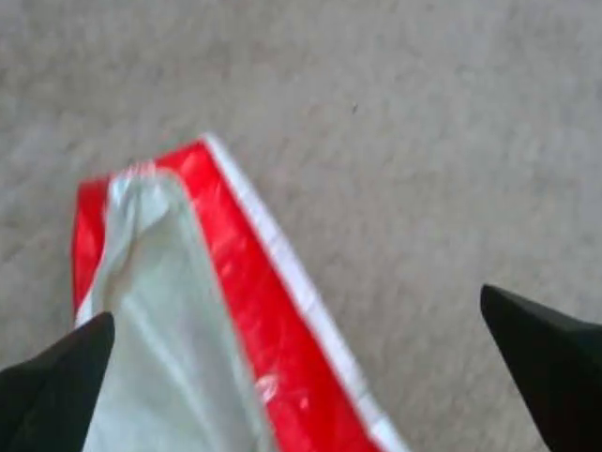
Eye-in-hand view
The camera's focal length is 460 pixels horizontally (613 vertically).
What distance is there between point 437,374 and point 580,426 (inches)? 4.2
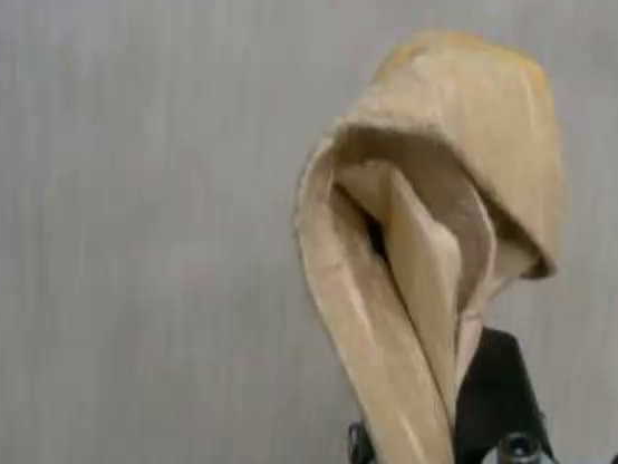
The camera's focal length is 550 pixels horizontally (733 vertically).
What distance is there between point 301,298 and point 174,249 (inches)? 2.3
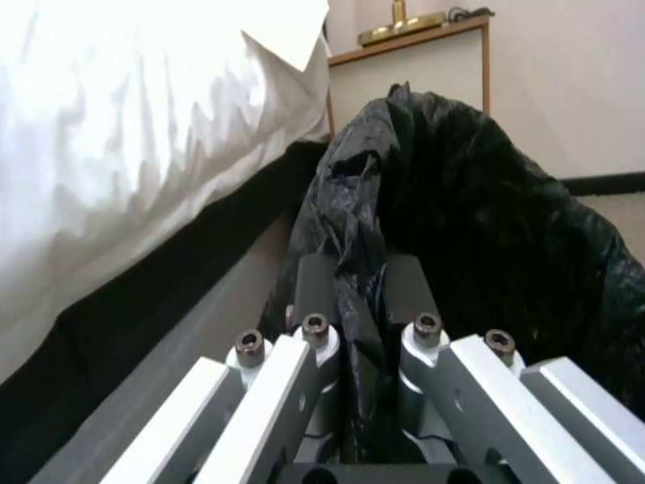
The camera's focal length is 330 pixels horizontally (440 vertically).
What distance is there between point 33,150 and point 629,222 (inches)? 46.9
